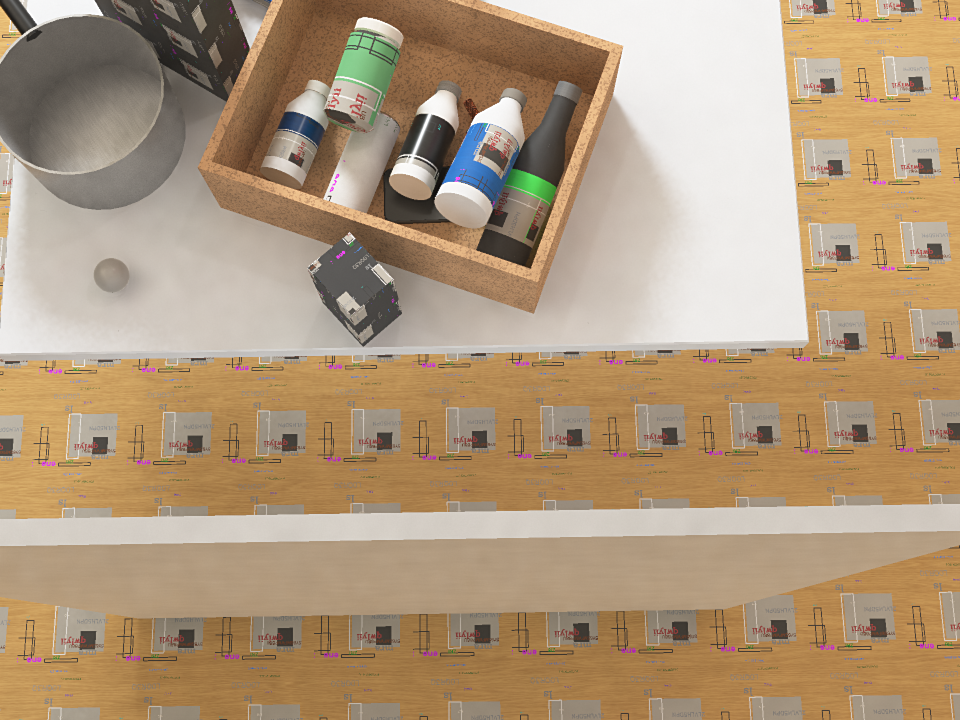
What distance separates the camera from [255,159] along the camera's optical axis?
4.885 ft

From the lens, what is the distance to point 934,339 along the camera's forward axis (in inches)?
84.21

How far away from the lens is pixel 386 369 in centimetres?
213.4

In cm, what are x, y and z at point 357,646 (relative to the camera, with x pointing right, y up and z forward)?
(-20.2, -47.2, 201.8)

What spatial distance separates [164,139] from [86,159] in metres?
0.13

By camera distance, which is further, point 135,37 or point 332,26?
point 332,26

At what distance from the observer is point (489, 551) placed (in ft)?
3.29

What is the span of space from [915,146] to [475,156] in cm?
120.2

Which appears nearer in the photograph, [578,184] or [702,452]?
[578,184]

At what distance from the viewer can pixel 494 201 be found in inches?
53.22

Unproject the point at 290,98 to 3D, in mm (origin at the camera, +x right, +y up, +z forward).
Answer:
(-234, 322, 1509)

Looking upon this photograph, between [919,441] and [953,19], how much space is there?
0.81m

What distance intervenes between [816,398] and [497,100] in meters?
0.91

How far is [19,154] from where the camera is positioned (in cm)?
143.3

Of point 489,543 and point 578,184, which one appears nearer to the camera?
point 489,543

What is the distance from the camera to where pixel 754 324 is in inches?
56.51

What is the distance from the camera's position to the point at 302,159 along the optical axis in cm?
144.2
